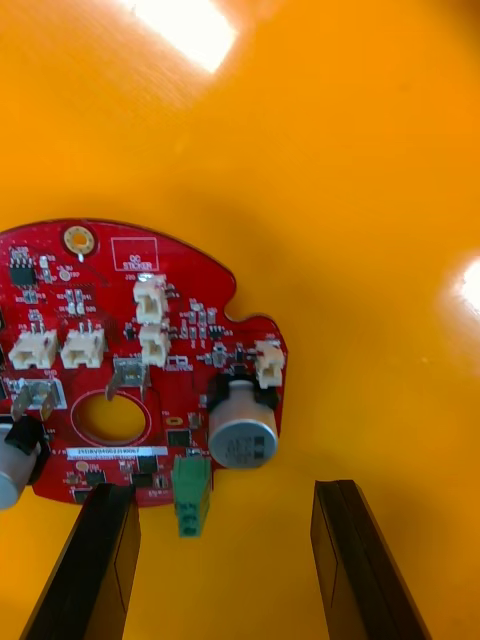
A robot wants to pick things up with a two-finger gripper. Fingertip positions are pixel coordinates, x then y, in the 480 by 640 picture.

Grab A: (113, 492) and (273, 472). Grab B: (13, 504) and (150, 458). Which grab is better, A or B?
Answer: A

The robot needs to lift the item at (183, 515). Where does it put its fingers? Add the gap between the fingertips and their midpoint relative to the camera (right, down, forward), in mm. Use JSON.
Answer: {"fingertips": [[137, 490], [248, 480]], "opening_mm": 32, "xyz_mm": [-11, 50, 112]}

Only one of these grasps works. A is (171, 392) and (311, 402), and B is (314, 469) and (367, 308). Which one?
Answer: A

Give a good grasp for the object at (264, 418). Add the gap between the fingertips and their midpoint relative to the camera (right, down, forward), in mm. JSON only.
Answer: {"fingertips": [[122, 398], [356, 404]], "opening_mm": 58, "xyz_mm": [3, 22, 97]}

